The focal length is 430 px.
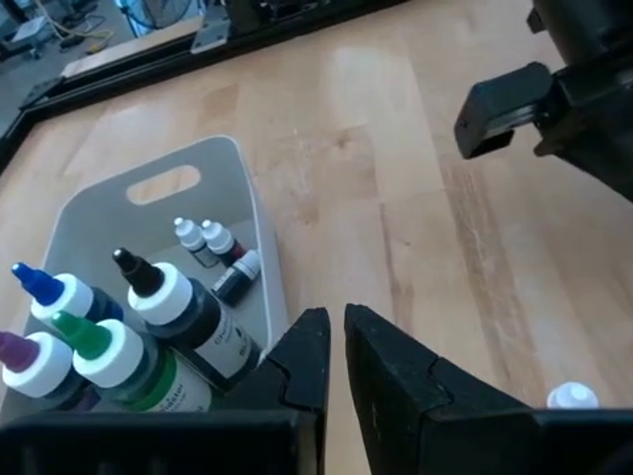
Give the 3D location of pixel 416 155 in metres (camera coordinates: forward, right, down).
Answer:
(0.344, 0.078, -0.065)

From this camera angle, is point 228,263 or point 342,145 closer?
point 228,263

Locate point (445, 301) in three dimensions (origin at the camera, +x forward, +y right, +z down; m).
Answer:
(0.260, 0.077, 0.038)

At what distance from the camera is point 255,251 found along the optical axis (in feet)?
0.999

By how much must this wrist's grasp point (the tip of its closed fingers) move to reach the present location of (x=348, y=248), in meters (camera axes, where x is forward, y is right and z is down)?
(0.196, 0.019, -0.012)

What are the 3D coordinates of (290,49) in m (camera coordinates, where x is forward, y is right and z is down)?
(0.518, -0.032, -0.228)

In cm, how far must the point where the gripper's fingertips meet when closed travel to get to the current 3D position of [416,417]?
4.9

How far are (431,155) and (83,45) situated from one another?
3926mm

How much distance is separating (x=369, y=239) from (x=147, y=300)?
164 mm

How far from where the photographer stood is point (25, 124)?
608mm

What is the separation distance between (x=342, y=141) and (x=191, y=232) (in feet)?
0.527

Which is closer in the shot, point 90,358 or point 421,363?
point 421,363

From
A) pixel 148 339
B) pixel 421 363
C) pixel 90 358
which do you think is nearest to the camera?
pixel 421 363

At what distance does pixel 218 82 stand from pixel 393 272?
1.196 ft

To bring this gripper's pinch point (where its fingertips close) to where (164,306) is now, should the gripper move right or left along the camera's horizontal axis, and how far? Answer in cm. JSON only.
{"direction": "left", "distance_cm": 7.5}

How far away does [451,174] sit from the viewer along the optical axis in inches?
12.60

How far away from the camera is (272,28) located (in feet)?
1.726

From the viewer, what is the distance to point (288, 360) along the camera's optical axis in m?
0.074

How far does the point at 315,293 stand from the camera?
0.950 ft

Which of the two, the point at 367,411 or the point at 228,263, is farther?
the point at 228,263

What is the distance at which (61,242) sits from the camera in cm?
28.4

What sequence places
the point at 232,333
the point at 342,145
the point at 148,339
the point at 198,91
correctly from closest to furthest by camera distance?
the point at 148,339
the point at 232,333
the point at 342,145
the point at 198,91

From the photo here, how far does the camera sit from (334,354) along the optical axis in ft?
0.849

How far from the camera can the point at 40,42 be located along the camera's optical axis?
379.7 cm

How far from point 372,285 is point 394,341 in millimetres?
199

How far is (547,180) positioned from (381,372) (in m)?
0.266

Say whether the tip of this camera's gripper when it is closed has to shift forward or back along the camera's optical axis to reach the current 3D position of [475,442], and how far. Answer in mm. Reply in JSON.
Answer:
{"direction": "back", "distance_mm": 63}
